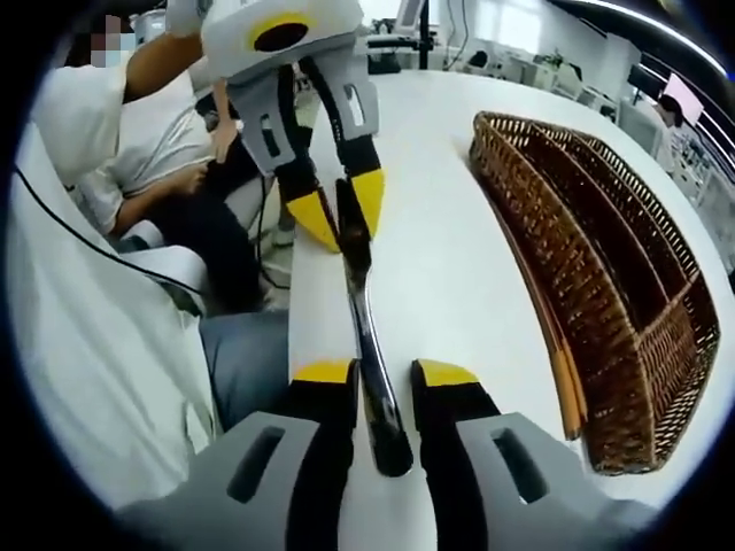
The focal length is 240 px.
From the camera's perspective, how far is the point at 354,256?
0.556 feet

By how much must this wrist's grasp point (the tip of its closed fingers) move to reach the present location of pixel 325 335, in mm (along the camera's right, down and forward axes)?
(-43, -11, 10)

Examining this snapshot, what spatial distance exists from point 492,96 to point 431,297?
555 millimetres

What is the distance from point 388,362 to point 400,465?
0.060 meters

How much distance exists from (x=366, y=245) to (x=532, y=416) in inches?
6.31

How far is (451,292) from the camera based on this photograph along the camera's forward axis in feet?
0.509

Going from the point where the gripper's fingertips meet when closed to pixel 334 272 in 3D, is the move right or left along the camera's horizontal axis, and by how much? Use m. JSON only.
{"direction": "left", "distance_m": 0.041}

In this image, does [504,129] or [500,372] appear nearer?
[500,372]

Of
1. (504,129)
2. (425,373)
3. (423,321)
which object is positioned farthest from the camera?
(504,129)

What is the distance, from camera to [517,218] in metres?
0.178

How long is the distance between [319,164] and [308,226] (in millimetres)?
126

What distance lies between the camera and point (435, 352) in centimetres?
13.1

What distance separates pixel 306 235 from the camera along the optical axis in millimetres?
185

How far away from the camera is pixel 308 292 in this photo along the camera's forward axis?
155mm

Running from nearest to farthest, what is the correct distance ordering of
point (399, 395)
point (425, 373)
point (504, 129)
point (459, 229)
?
1. point (425, 373)
2. point (399, 395)
3. point (459, 229)
4. point (504, 129)

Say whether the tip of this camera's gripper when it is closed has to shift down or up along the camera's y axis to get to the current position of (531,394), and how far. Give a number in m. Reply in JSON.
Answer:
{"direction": "down", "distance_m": 0.026}

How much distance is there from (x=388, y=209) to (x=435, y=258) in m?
0.061

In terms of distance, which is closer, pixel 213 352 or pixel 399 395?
pixel 399 395

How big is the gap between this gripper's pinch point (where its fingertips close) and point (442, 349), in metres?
0.027

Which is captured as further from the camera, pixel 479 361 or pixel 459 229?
pixel 459 229

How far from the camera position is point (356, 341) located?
13.5 centimetres

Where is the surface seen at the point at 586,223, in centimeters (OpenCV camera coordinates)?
(20.0, -3.6, 17.0)

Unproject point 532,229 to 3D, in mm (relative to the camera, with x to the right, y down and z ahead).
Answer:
(119, -24, 161)

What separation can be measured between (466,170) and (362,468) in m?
0.275

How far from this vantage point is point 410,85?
18.16 inches

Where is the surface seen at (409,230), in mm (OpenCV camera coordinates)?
(24, -24, 188)

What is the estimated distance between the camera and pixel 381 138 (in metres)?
0.284
